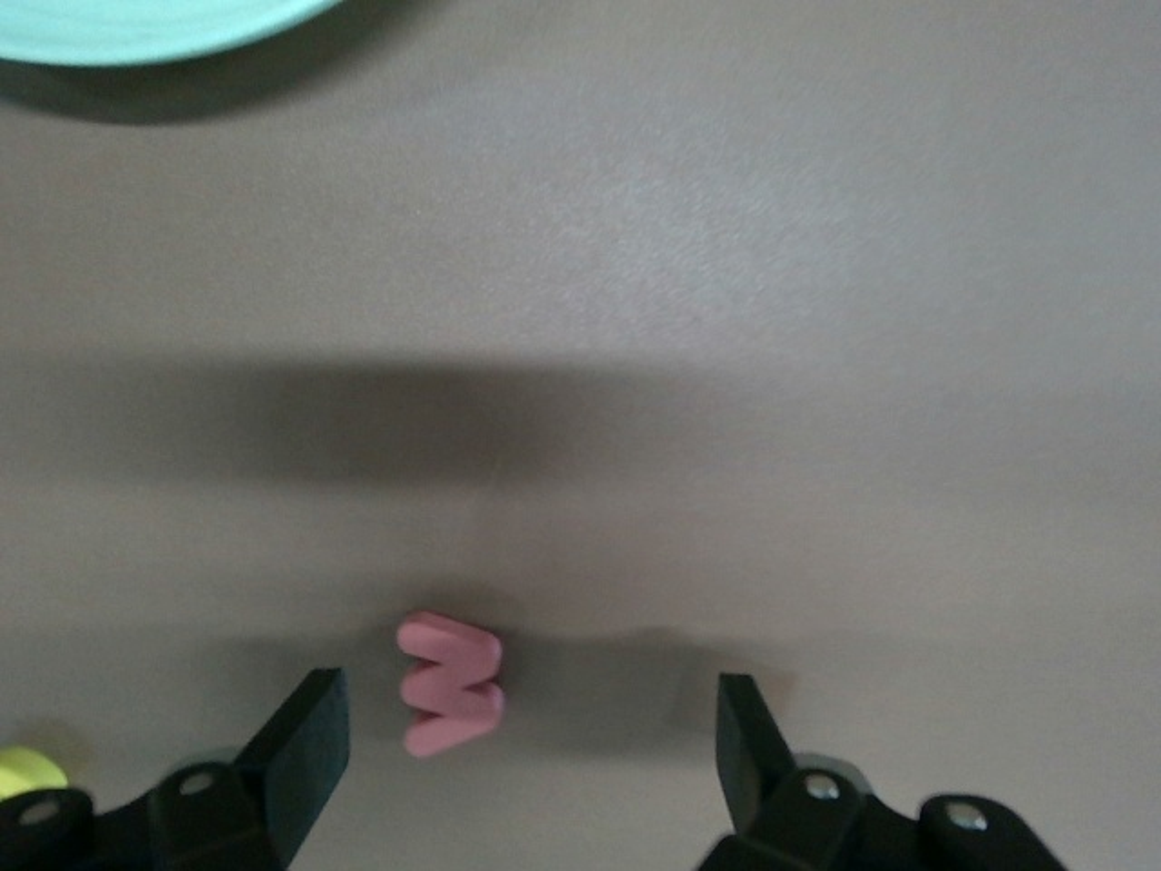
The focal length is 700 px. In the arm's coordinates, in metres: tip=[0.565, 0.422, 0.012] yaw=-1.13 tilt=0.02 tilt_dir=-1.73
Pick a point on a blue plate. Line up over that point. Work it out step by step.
Blue plate: pixel (42, 31)
Spot straight below the gripper: (541, 658)
Error right in the image ≈ -0.100 m
Error up in the image ≈ 0.147 m
Image right, in the arm's axes = (cos(yaw), sin(yaw)) = (cos(-1.13), sin(-1.13)) = (0.427, -0.904)
Image up, in the arm's axes = (-sin(yaw), cos(yaw)) = (0.904, 0.427)
Move = error right × image right + error up × image up = -0.100 × (0.427, -0.904) + 0.147 × (0.904, 0.427) = (0.090, 0.153) m
New position = tip + move = (0.565, 0.422) + (0.090, 0.153) = (0.655, 0.575) m
Length of the move = √(0.090² + 0.153²) = 0.178 m
Lined up before moving (within 0.02 m)? 0.178 ≥ 0.02, so no
